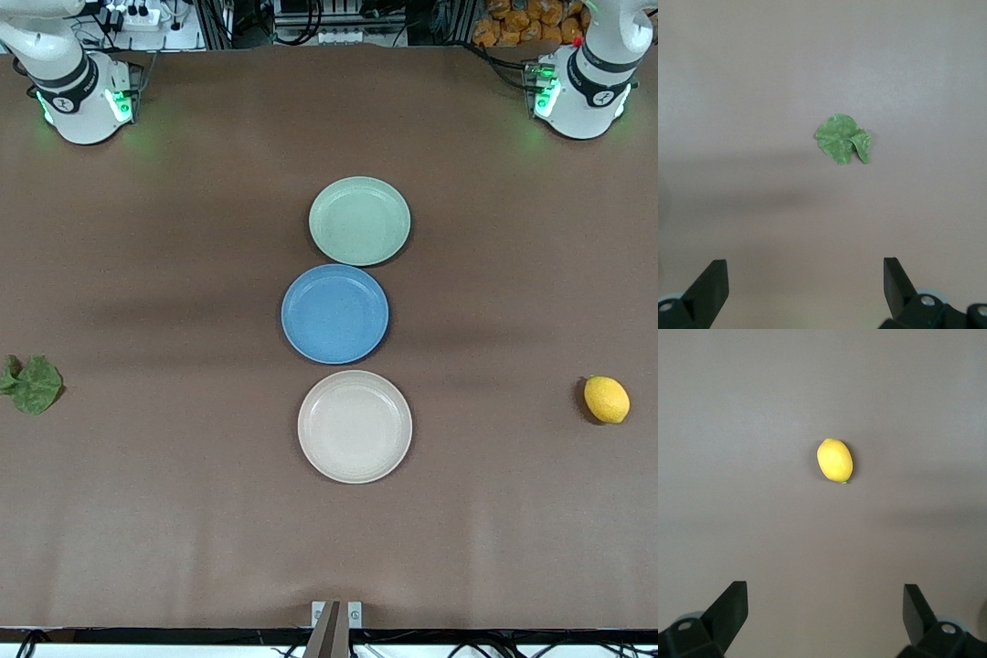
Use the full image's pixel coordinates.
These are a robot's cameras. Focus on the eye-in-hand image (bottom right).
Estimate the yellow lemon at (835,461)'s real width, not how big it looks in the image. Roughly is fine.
~6 centimetres
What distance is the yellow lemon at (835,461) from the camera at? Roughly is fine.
~49 centimetres
